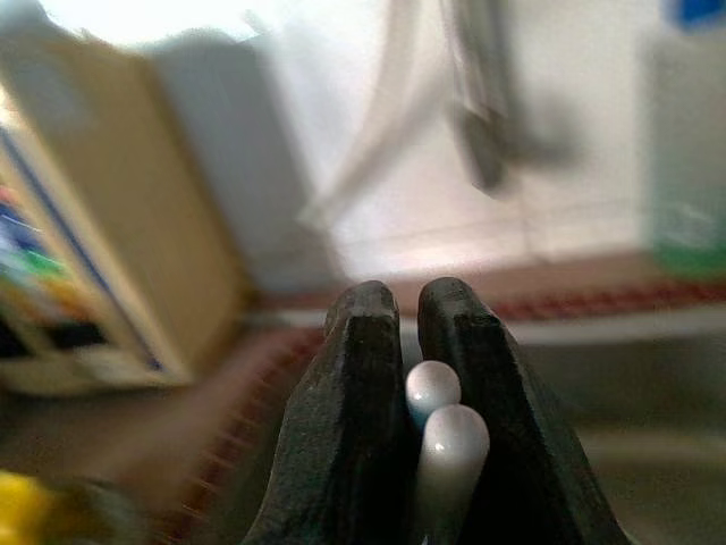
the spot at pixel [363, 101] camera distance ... 39 cm
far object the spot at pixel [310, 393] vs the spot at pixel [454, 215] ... The spot at pixel [454, 215]
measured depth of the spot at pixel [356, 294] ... 9 cm
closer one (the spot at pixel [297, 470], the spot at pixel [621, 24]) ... The spot at pixel [297, 470]
